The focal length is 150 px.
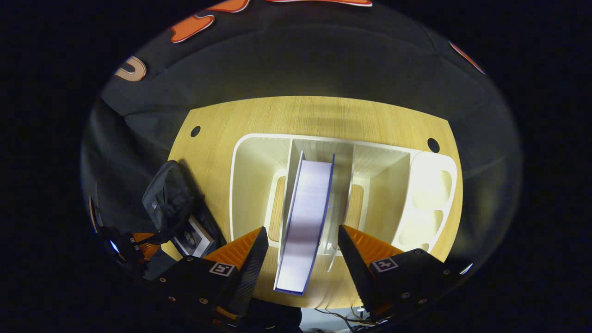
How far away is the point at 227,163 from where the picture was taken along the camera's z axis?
410 millimetres

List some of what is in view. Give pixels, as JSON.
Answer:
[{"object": "schoolbag", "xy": [169, 199]}, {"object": "blue-covered book", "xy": [305, 217]}, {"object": "cream bookshelf", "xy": [430, 185]}]

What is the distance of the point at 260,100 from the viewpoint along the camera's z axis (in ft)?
1.47

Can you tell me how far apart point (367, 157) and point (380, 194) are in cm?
10.2

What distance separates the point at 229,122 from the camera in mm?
455

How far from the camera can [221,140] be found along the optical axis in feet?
1.45

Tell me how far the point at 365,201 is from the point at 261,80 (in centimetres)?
44.2

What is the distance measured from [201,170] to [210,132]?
0.16m

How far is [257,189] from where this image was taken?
28.9cm

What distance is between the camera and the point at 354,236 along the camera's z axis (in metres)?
0.11

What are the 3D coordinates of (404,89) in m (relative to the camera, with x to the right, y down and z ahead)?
(0.272, -0.230, 0.245)

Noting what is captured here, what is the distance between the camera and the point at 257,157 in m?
0.26

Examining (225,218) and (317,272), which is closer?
(317,272)

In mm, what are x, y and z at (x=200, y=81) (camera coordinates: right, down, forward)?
(-305, -321, 313)

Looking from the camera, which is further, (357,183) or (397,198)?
(357,183)

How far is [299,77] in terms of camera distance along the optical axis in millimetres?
317

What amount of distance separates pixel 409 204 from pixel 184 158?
682 millimetres

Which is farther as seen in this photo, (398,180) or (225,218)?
(225,218)
